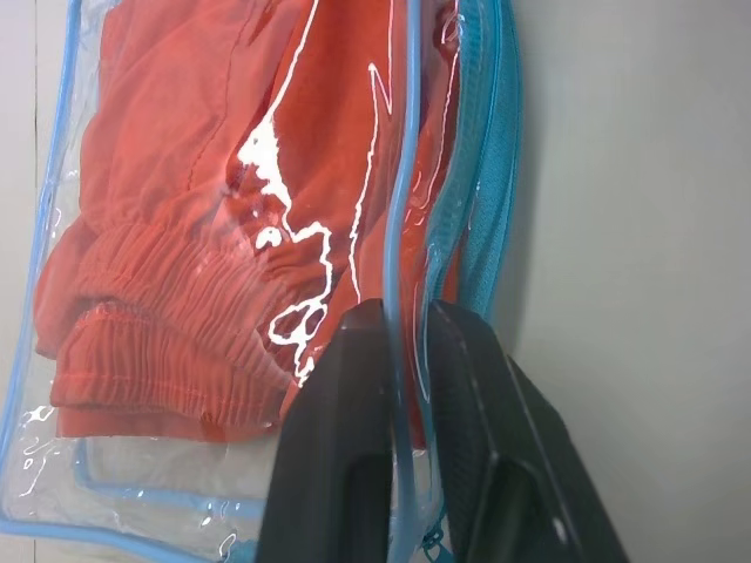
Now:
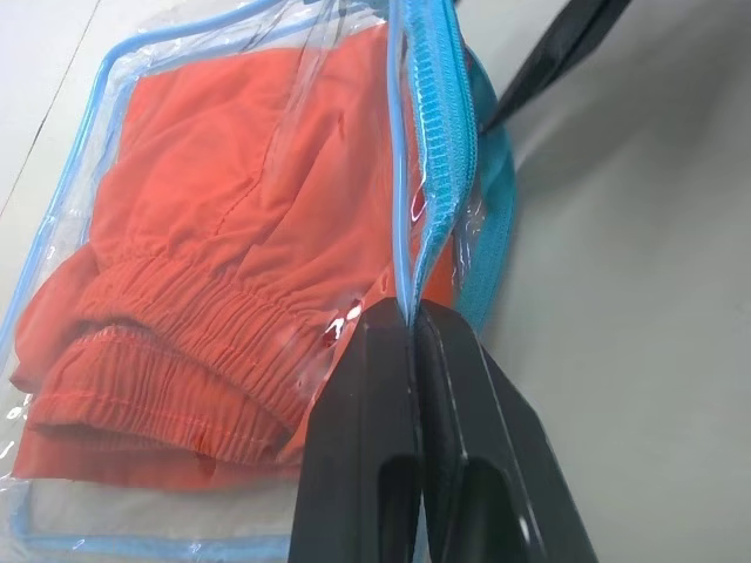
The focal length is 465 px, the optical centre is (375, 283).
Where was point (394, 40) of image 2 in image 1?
out of view
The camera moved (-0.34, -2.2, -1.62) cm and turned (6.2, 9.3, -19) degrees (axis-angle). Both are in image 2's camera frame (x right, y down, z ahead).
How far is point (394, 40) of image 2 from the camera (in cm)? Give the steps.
Same point in image 1: out of view, so can't triangulate
Depth: about 12.9 cm
